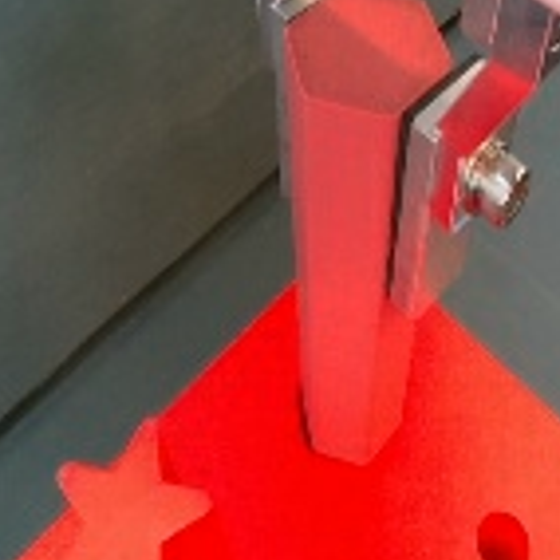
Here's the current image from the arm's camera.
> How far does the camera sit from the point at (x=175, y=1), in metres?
0.291
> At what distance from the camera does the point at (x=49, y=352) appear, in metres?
0.264
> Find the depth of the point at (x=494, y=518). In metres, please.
0.176
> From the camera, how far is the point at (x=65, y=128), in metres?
0.269
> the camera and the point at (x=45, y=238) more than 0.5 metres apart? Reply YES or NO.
NO
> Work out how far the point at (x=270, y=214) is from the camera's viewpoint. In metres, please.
0.309
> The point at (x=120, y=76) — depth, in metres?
0.280
